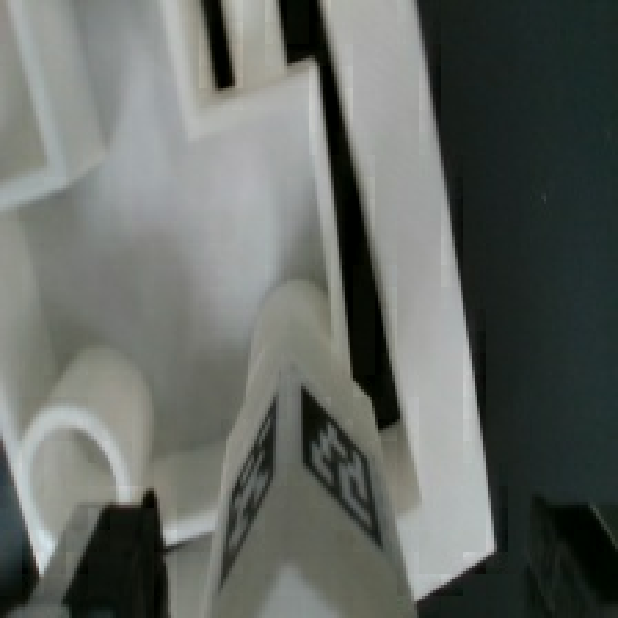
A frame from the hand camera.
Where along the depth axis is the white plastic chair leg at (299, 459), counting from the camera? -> 8.4 centimeters.
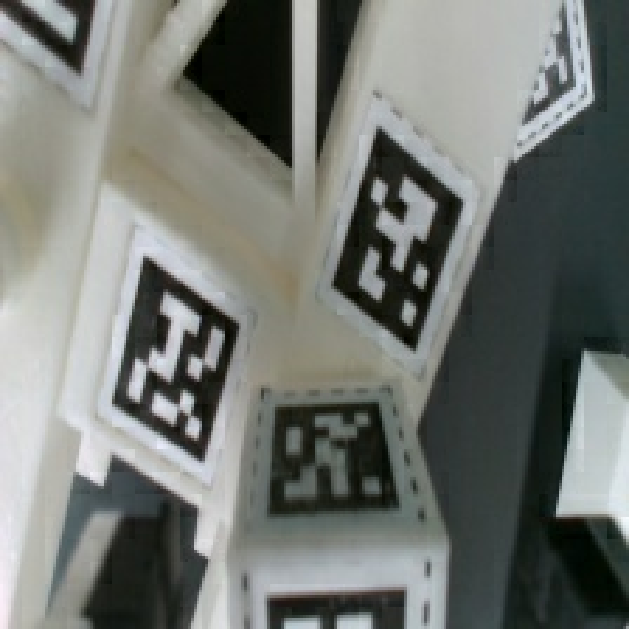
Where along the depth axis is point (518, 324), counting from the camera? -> 20.2 centimeters.
